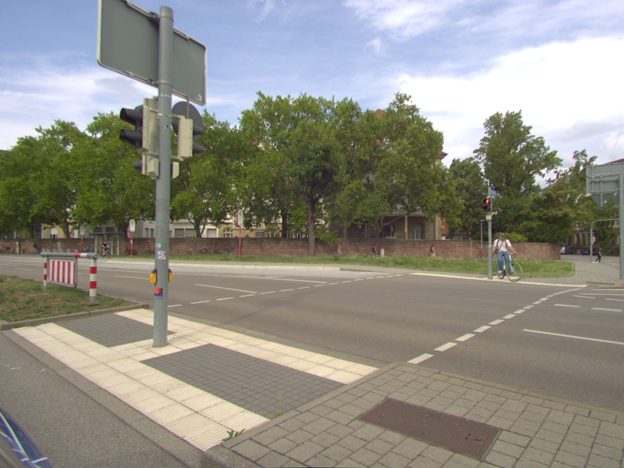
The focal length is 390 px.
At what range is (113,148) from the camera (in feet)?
157

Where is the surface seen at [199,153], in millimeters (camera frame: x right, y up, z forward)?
(-1633, 1139, 5646)

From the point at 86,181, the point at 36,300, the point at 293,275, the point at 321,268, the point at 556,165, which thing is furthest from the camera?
the point at 556,165

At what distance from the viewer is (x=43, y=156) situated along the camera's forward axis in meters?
51.4

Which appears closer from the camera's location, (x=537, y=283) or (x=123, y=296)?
(x=123, y=296)

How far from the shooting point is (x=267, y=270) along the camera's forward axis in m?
21.6

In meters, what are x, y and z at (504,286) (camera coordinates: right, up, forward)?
(6.13, -1.64, 12.36)

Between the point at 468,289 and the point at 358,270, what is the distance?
7506 millimetres

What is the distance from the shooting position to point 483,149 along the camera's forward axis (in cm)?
5987

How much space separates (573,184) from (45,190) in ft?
231

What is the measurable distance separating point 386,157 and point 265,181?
44.9 ft

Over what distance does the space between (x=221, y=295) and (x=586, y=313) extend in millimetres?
8292

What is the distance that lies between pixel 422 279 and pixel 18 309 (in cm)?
1201

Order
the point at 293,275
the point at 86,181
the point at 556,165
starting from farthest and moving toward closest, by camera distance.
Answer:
the point at 556,165 → the point at 86,181 → the point at 293,275

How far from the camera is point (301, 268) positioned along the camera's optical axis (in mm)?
20108

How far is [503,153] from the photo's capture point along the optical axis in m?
57.7

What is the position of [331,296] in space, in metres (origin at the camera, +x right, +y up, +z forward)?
(0.51, -1.60, 10.18)

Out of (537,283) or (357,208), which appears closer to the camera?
(537,283)

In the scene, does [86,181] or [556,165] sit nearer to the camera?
[86,181]

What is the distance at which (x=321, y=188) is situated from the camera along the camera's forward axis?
2775 cm

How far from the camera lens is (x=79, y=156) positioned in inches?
1923

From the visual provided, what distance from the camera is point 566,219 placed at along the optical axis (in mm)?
52526

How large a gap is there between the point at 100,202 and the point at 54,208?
49.6ft
